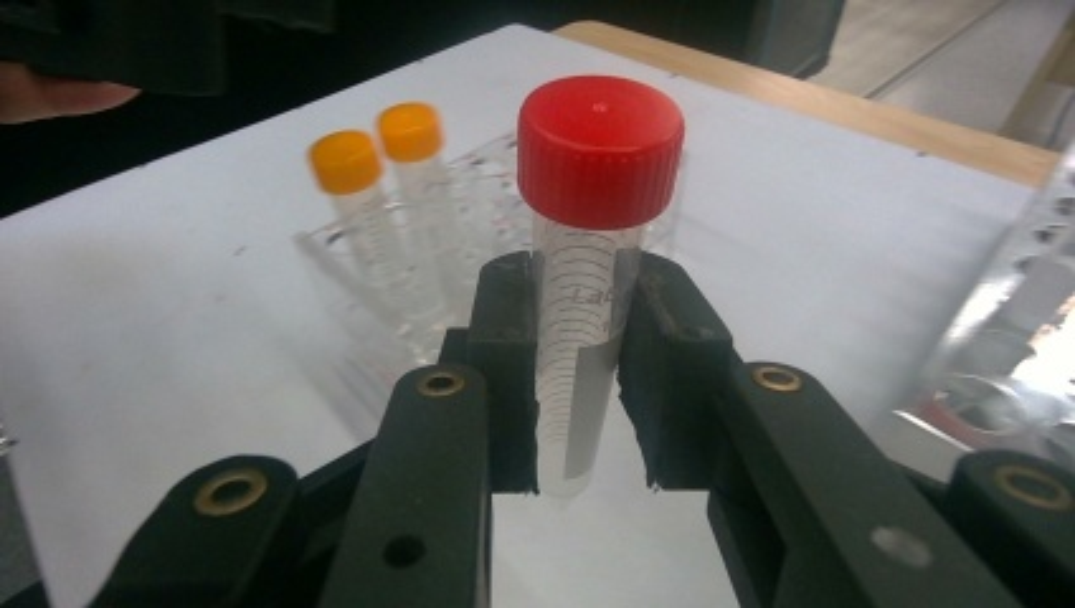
Operator: If the two were slid sideways, each keeping its distance from the camera, until they overlapped in the picture, which of the red cap at 599,120 or the orange cap at 346,160 would be partly hidden?
Robot: the orange cap
Operator: After swapping the red cap at 599,120 with the orange cap at 346,160, is the red cap at 599,120 on the left or right side of the orange cap at 346,160, as seen by the camera?
Robot: left
Operator: Suppose someone pokes the orange cap at 346,160 so it slides right in the picture; does it go toward the centre or away from the centre of the frame?
Robot: toward the centre
Operator: Is `depth(the red cap at 599,120) - depth(the orange cap at 346,160)` negative or positive?
Robot: negative
